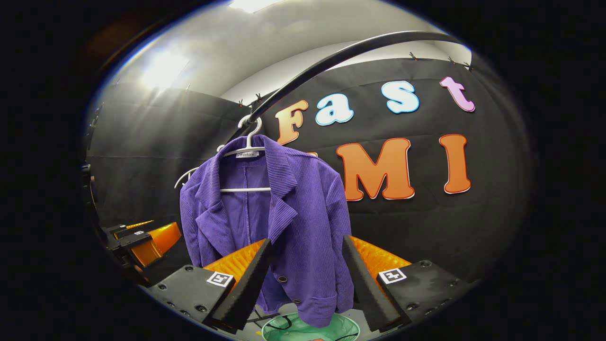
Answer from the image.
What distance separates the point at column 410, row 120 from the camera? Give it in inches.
That's 22.5 in.

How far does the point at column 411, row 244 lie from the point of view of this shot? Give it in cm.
The point at column 411, row 244 sits about 55.8 cm away.

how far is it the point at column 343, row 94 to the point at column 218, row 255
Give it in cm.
Roughly 103.0 cm in a straight line.

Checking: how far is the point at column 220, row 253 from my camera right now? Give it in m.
That's 0.261 m.

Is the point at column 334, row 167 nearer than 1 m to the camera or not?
Yes

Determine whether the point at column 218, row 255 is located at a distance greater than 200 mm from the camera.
Yes

